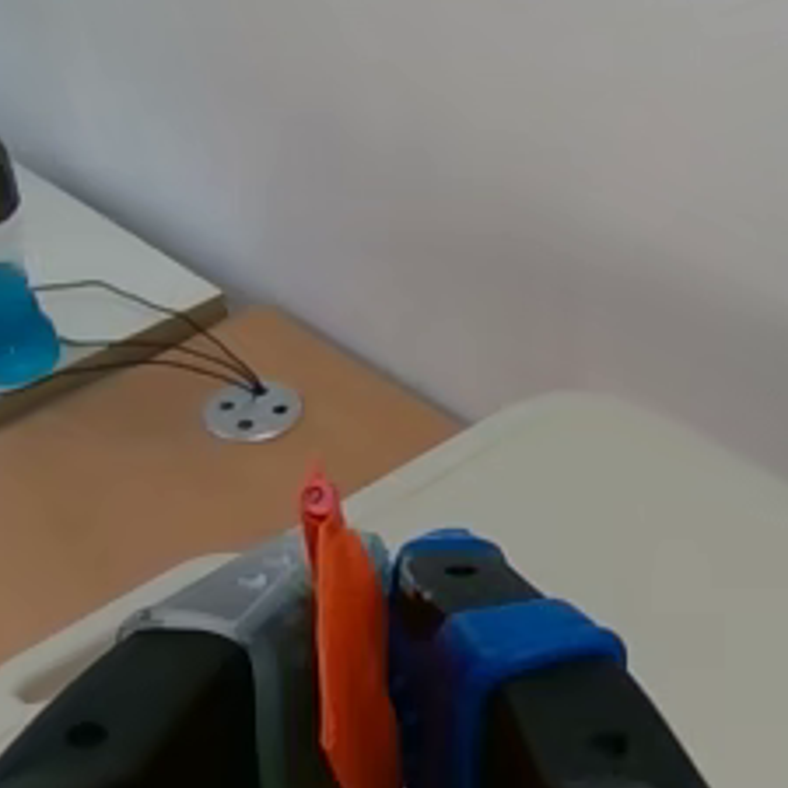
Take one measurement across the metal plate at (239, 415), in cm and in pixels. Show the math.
Real size ~ 7.4 cm
Opposite edges: (204, 419), (302, 411)
Size in the image = sqrt((302 - 204)**2 + (419 - 411)**2) = 98 px
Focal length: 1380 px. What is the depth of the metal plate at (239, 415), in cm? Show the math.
Distance from the camera = focal length * real size / size in the image = 1380 * 7.4 / 98 = 104.2 cm
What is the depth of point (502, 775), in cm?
9.8
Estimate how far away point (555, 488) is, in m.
0.64
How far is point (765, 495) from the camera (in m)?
0.63
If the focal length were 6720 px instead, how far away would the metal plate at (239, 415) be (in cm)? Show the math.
Distance from the camera = focal length * real size / size in the image = 6720 * 7.4 / 98 = 507.4 cm
